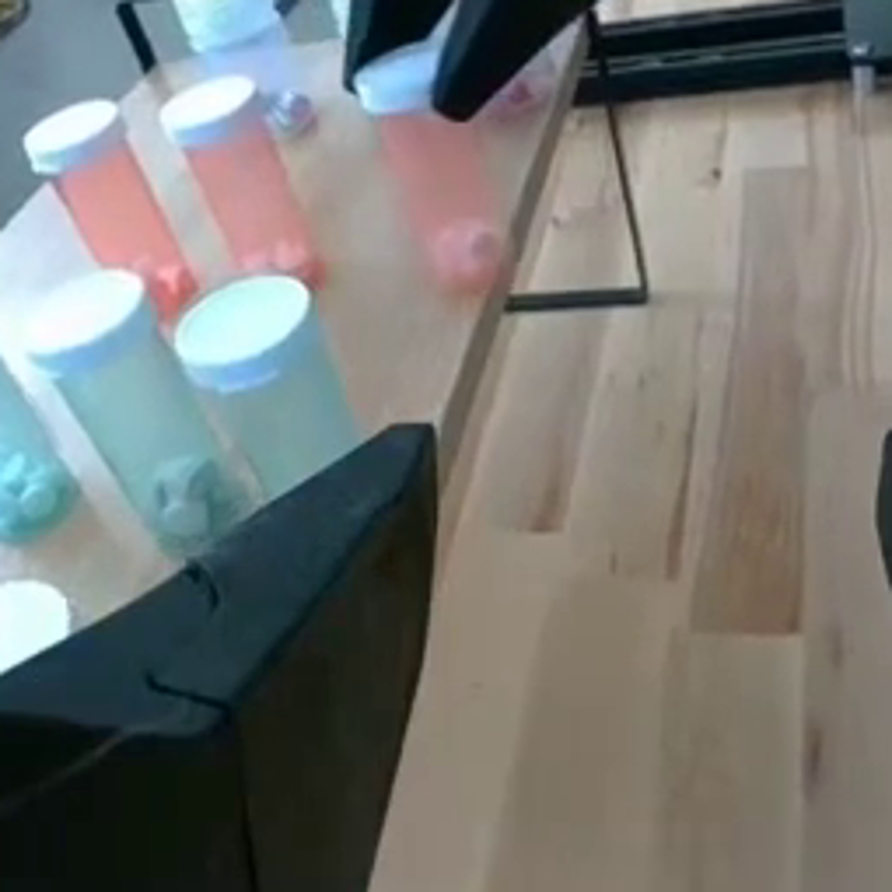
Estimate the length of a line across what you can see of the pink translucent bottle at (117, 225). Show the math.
Physical size ≈ 6.5 cm
Edges: (61, 111), (162, 315)
Apparent size = √((162 − 61)² + (315 − 111)²) = 228 px
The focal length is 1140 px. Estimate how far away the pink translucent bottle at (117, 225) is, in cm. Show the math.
Distance = focal length × physical size ÷ apparent size = 1140 × 6.5 ÷ 228 = 32.5 cm
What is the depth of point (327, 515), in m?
0.083
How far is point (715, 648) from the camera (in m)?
0.380
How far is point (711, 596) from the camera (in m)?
0.397
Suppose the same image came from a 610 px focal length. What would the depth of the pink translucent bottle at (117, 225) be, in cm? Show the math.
Distance = focal length × physical size ÷ apparent size = 610 × 6.5 ÷ 228 = 17.4 cm
